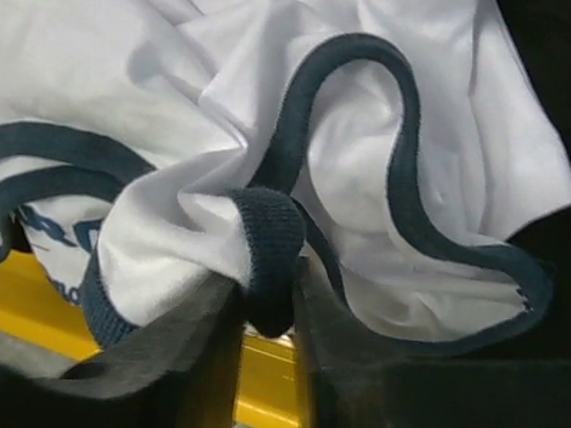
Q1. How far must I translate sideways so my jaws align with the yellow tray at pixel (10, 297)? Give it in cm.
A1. Left by 15.0 centimetres.

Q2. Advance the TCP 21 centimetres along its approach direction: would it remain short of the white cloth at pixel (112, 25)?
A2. No.

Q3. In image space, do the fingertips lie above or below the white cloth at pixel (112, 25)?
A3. Below.

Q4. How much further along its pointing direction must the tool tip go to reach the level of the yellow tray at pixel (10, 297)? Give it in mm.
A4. 77 millimetres.

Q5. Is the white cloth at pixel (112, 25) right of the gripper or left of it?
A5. Left.

